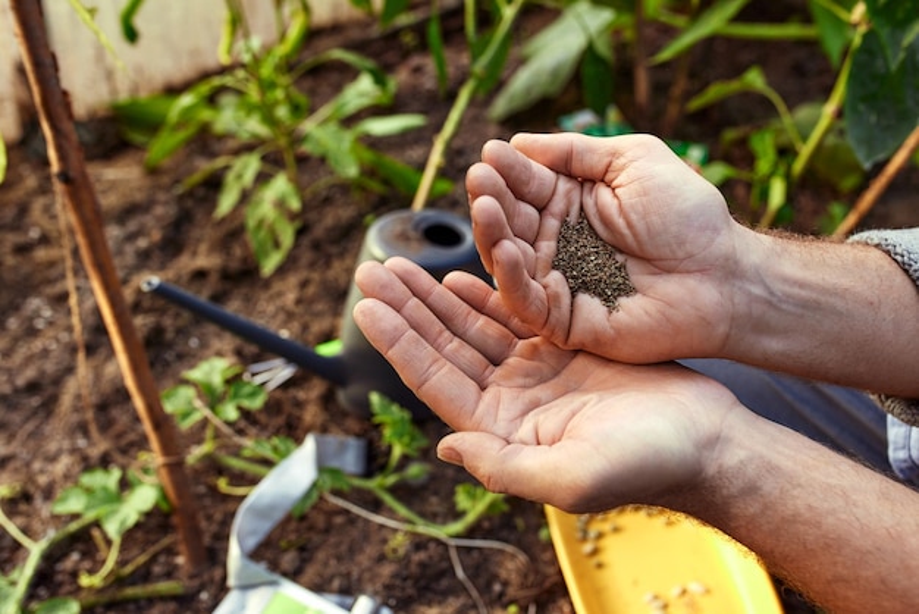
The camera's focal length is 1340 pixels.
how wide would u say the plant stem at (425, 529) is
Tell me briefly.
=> roughly 0.5 cm
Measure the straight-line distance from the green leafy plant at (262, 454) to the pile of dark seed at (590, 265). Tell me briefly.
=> 27.3 cm
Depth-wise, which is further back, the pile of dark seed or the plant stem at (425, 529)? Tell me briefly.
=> The plant stem is more distant.
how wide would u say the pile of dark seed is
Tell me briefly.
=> Looks like 2.9 cm.
